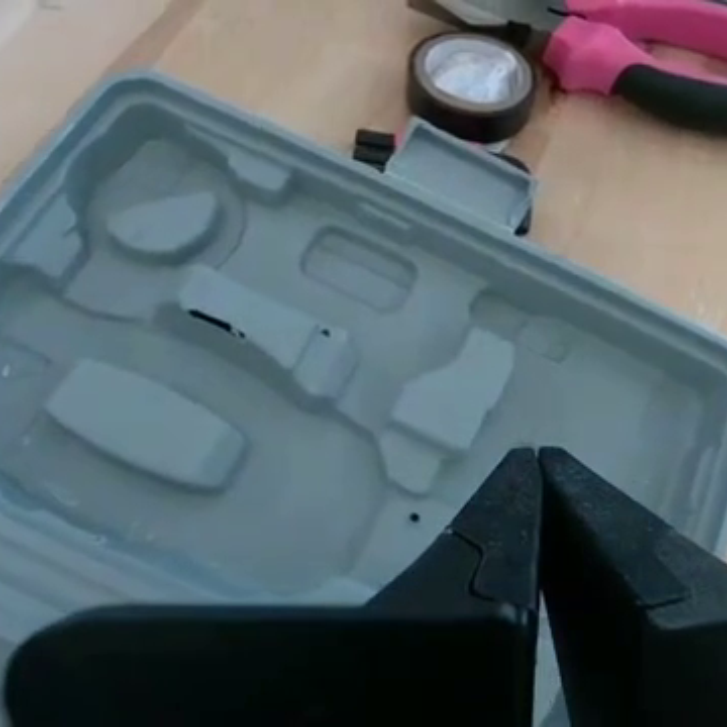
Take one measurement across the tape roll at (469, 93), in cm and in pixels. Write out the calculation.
True span ≈ 4.3 cm
Edges: (408, 73), (532, 100)
Span in the image = √((532 - 408)² + (100 - 73)²) = 127 px
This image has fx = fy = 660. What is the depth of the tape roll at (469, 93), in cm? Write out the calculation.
Depth = focal length × true span / span in the image = 660 × 4.3 / 127 = 22.3 cm
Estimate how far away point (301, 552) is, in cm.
16.9
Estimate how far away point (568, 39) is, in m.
0.229
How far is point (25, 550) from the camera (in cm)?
14.6
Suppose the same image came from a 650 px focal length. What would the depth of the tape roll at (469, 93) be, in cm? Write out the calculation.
Depth = focal length × true span / span in the image = 650 × 4.3 / 127 = 22.0 cm
